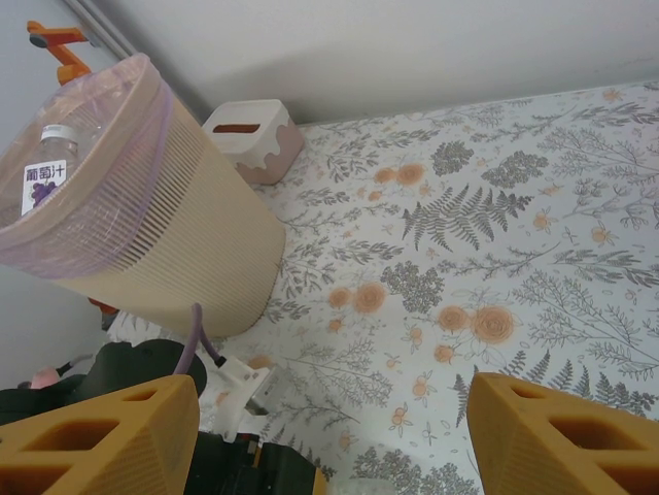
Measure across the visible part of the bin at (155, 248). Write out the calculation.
Actual size ~ 37.1 cm
Opposite edges: (37, 114), (215, 336)
Size in the image = sqrt((215 - 37)**2 + (336 - 114)**2) = 285 px
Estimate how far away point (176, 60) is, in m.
0.838
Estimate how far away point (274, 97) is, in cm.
82.1
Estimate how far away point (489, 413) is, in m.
0.083
